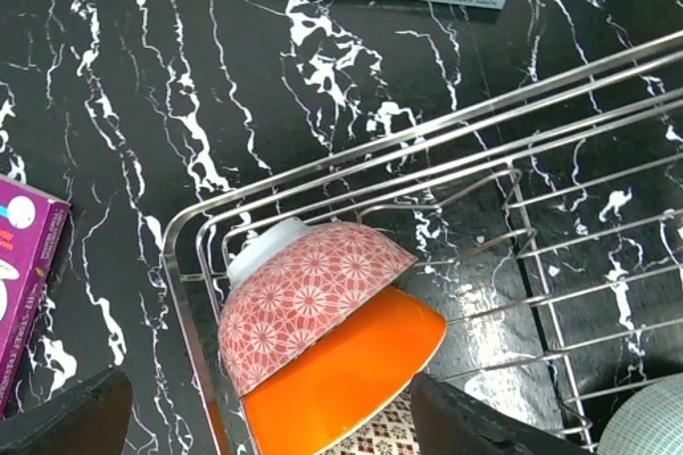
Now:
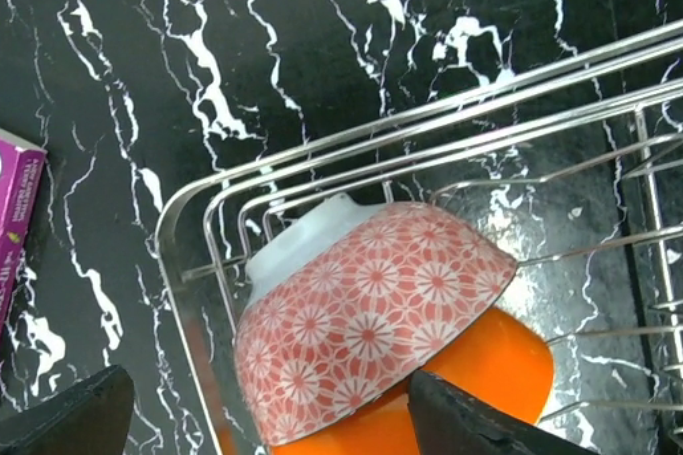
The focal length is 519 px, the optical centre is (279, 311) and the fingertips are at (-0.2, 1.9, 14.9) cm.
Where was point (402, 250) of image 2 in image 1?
[332, 246]
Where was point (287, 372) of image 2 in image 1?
[255, 332]
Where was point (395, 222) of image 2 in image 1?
[329, 230]
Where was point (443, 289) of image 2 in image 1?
[359, 271]
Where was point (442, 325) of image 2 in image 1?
[358, 293]
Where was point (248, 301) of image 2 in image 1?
[229, 295]
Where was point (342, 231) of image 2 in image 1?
[293, 238]
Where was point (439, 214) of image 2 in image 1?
[362, 227]
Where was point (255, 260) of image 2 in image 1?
[233, 264]
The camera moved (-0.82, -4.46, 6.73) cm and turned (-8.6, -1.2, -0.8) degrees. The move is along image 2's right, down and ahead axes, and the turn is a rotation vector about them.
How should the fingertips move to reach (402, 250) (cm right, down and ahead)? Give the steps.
In image 1: (332, 246)
Lens distortion: small
Corrected for the turn = (332, 246) rotated by (8.6, 1.2, 0.8) degrees = (346, 165)
Disparity in y = 165 - 250 = -85 px
Pixels from centre = 165 - 311 = -146 px
Depth = (focal length * move down - pixels from centre * move ahead) / disparity = (519 * (-4.46) - (-146) * 6.73) / (-85) = (-2314.74 - (-982.58)) / (-85) = -1332.16 / (-85) = 15.7 cm
Right of the camera = (x - centre x) * depth / focal length = (402 - 279) * 15.7 / 519 = 3.7 cm
Down from the camera = (y - centre y) * depth / focal length = (250 - 311) * 15.7 / 519 = -1.8 cm
From the fingertips = (right, down, depth) - fingertips = (3.7, -1.8, 15.7) - (-0.2, 1.9, 14.9) = (3.9, -3.7, 0.8) cm
Between the fingers? no
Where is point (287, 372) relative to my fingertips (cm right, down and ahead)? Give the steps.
In image 1: (255, 332)
Lens distortion: small
Corrected for the turn = (255, 332) rotated by (8.6, 1.2, 0.8) degrees = (266, 254)
Disparity in y = 254 - 372 = -118 px
Pixels from centre = 254 - 311 = -57 px
Depth = (focal length * move down - pixels from centre * move ahead) / disparity = (519 * (-4.46) - (-57) * 6.73) / (-118) = (-2314.74 - (-383.61)) / (-118) = -1931.13 / (-118) = 16.4 cm
Right of the camera = (x - centre x) * depth / focal length = (287 - 279) * 16.4 / 519 = 0.3 cm
Down from the camera = (y - centre y) * depth / focal length = (372 - 311) * 16.4 / 519 = 1.9 cm
From the fingertips = (right, down, depth) - fingertips = (0.3, 1.9, 16.4) - (-0.2, 1.9, 14.9) = (0.5, 0.0, 1.5) cm
Between the fingers? maybe
